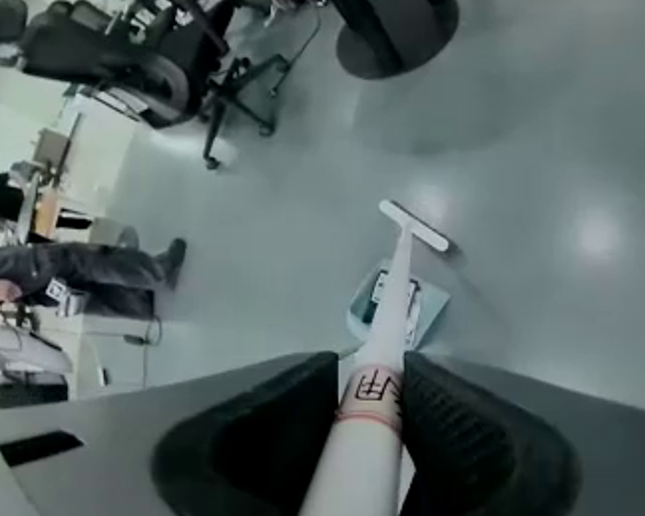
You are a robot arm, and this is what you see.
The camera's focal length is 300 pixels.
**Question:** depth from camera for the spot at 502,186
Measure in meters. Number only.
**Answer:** 0.776

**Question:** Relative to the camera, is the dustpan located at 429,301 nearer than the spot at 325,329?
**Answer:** Yes

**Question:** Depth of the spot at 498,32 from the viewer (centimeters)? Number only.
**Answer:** 79.9

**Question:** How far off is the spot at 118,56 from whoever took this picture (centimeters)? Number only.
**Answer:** 84.0

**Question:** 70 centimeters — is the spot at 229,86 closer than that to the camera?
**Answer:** No

